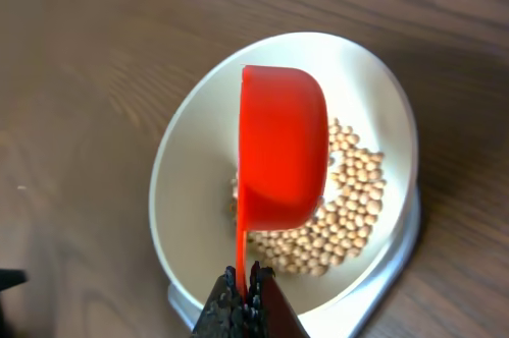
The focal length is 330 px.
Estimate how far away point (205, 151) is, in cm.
25.5
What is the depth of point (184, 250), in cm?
22.4
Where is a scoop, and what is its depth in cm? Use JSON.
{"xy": [282, 146], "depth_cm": 9.4}
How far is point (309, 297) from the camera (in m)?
0.182
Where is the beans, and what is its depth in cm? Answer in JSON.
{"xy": [347, 208], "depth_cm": 21.0}
